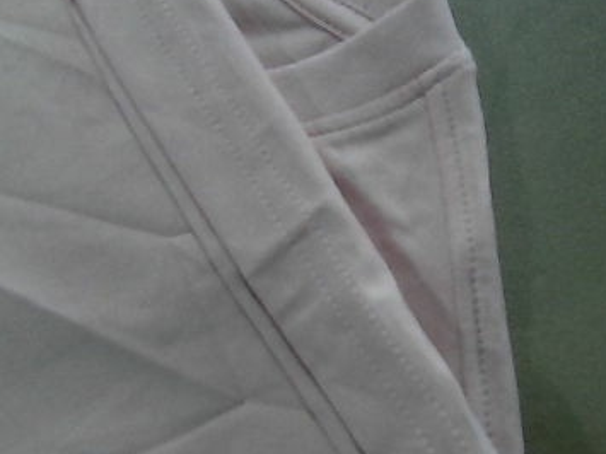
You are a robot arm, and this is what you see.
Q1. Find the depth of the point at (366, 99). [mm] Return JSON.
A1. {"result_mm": 186}

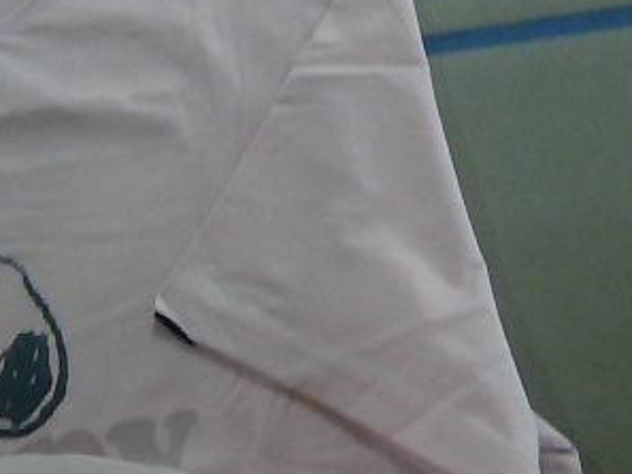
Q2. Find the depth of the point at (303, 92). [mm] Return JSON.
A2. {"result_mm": 414}

